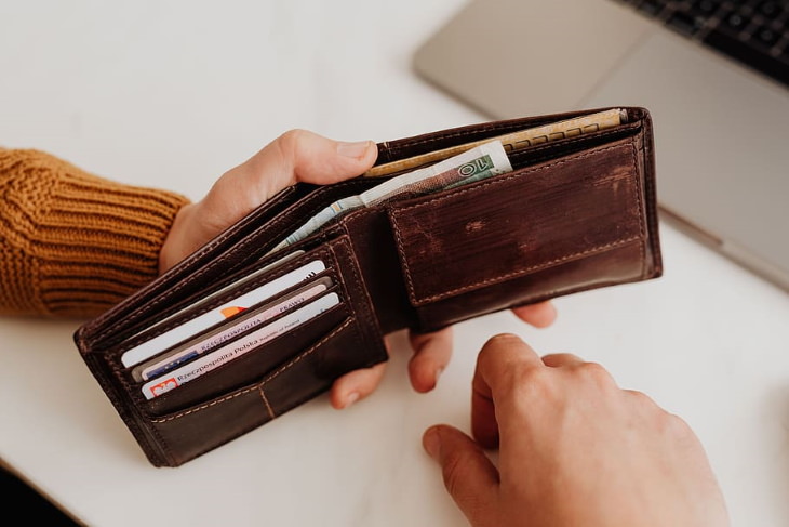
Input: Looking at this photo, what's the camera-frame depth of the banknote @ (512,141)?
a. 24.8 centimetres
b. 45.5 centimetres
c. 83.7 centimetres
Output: b
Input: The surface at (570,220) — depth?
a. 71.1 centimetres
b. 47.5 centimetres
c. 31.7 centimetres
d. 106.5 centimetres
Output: b
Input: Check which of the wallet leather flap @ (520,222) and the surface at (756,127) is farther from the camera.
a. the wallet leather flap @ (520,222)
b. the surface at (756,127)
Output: b
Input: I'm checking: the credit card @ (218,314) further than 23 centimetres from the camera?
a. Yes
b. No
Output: a
